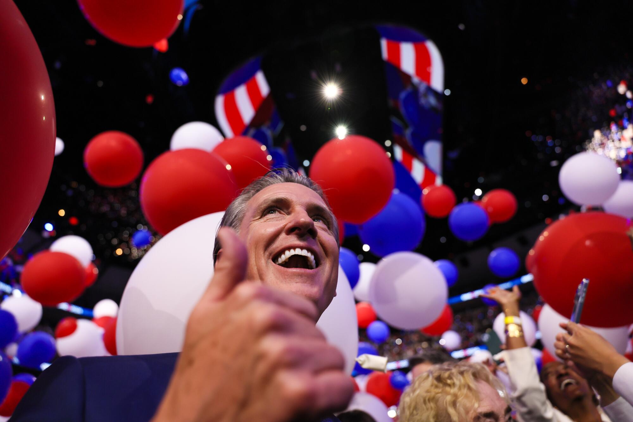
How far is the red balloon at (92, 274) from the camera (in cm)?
502.7
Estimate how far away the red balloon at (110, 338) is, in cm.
285.9
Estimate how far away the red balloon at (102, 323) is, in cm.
502.7
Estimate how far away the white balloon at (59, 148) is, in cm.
416.4
